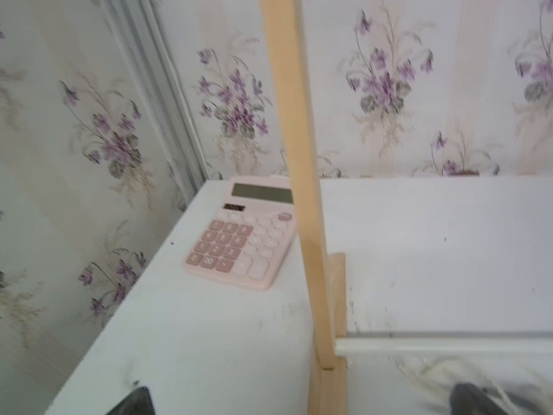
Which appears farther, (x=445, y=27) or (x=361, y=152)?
(x=361, y=152)

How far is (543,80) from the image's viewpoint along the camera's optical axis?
1.177ft

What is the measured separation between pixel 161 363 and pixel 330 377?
15.9cm

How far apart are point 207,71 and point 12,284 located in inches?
13.42

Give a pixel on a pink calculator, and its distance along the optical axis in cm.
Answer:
(247, 235), 37.0 cm

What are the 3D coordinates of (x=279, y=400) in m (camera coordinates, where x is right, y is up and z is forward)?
(0.003, -0.145, 0.236)

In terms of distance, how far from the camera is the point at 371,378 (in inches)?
9.19

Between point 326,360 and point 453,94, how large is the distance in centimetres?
36.2

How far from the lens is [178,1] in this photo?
43.8cm

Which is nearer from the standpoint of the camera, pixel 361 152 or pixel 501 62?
pixel 501 62

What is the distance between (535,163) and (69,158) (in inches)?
23.64

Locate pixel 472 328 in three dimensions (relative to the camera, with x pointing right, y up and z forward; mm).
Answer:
(173, -100, 247)

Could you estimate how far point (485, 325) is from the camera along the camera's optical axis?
246 mm

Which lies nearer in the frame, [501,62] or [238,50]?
[501,62]

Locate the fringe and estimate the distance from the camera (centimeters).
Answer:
(453,373), 22.3 centimeters

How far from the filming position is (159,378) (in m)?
0.28

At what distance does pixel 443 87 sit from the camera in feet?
1.30

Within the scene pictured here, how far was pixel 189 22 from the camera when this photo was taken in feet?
1.47

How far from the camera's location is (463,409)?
0.263 feet
